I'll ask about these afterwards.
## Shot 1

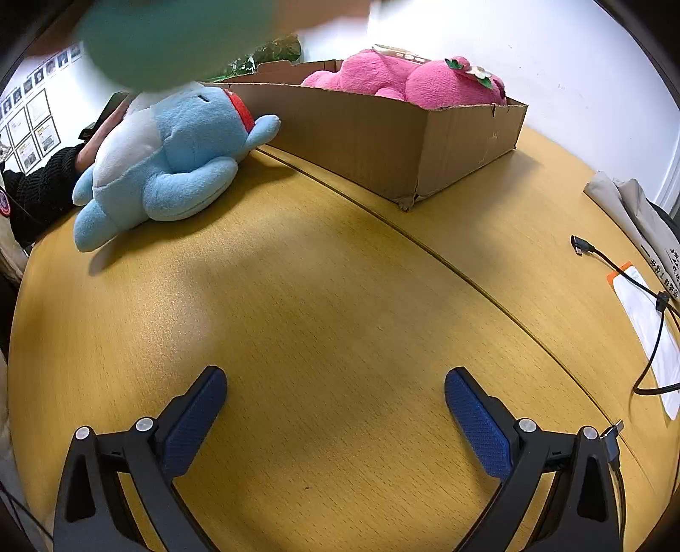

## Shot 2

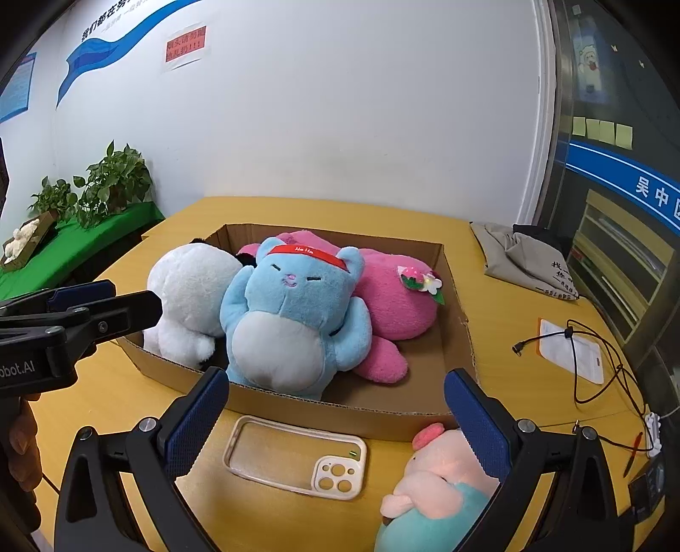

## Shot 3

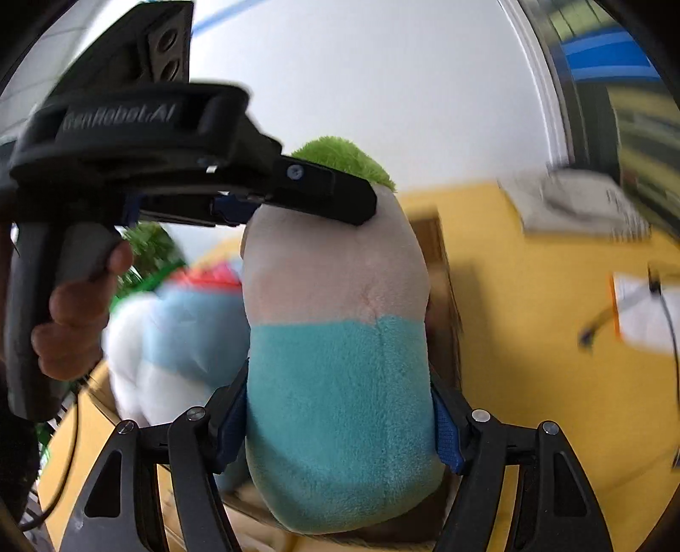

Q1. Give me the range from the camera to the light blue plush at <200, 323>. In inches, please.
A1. Maybe 6.3 inches.

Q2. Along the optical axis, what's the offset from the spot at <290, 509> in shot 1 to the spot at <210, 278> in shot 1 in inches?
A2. That's about 2.9 inches.

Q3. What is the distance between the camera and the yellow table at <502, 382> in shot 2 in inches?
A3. Somewhere near 12.5 inches.

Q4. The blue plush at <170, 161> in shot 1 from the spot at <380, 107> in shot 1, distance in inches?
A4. Straight line: 6.7 inches.

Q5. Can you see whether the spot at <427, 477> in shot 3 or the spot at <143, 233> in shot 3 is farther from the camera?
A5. The spot at <143, 233> in shot 3 is more distant.

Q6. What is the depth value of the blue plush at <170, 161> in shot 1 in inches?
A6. The camera is 6.5 inches from the blue plush at <170, 161> in shot 1.

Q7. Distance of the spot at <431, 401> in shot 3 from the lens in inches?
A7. It's 3.4 inches away.

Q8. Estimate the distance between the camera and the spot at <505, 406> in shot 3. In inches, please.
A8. Somewhere near 6.4 inches.

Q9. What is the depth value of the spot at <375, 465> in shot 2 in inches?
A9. It's roughly 9.3 inches from the lens.

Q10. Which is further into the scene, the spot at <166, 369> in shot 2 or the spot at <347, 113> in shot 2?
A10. The spot at <347, 113> in shot 2, it's more distant.

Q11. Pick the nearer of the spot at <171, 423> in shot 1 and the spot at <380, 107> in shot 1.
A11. That would be the spot at <171, 423> in shot 1.

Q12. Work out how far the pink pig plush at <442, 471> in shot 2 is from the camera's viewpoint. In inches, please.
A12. Around 6.1 inches.

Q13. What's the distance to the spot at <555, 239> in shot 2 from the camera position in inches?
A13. Estimated at 25.0 inches.

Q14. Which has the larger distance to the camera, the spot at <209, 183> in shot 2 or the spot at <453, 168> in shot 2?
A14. Looks like the spot at <209, 183> in shot 2.

